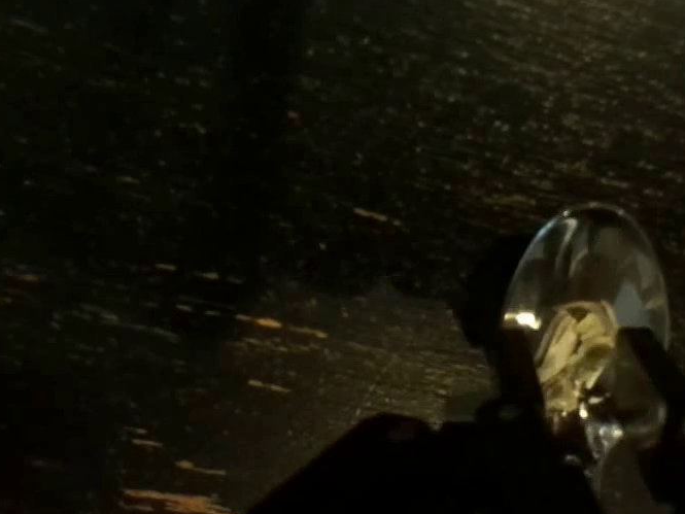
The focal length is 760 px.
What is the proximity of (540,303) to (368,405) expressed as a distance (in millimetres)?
52

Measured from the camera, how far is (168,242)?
0.182m

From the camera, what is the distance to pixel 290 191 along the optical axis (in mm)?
179

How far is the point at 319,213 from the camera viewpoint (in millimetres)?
180

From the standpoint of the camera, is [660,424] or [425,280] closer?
[660,424]

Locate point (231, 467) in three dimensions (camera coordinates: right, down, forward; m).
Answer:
(-0.027, 0.053, 0.191)

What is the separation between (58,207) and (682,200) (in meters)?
0.147

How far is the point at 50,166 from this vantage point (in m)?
0.179

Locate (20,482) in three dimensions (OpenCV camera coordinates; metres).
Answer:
(-0.077, 0.055, 0.192)

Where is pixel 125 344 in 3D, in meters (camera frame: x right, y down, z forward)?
(-0.051, 0.021, 0.186)

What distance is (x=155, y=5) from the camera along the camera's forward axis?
173 millimetres

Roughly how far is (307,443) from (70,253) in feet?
0.234

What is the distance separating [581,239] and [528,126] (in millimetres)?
33

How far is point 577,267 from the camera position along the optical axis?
0.529ft

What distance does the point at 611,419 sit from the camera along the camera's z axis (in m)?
0.170

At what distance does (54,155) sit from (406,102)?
0.260 ft

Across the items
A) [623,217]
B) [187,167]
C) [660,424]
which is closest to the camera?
[660,424]

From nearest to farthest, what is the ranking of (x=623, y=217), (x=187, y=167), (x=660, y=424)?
(x=660, y=424) < (x=623, y=217) < (x=187, y=167)

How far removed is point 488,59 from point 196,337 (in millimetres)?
95

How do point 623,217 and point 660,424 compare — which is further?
point 623,217

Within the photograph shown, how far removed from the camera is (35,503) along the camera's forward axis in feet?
0.632

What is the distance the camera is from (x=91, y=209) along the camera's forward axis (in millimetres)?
180
